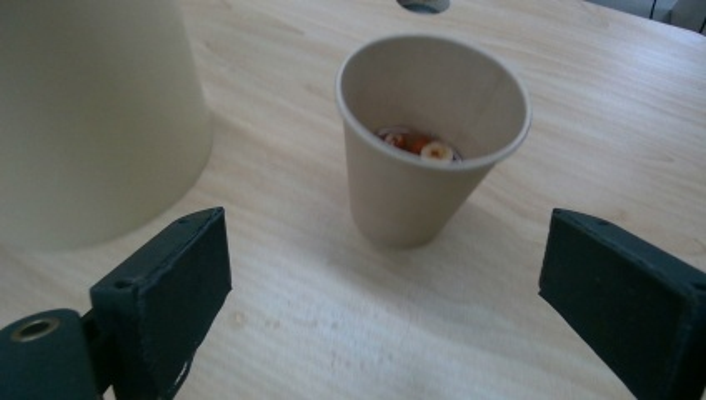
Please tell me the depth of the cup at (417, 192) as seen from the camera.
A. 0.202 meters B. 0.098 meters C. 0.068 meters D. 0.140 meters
D
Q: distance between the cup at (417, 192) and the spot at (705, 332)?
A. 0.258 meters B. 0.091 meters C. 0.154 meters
B
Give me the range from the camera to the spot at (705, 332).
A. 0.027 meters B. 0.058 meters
B
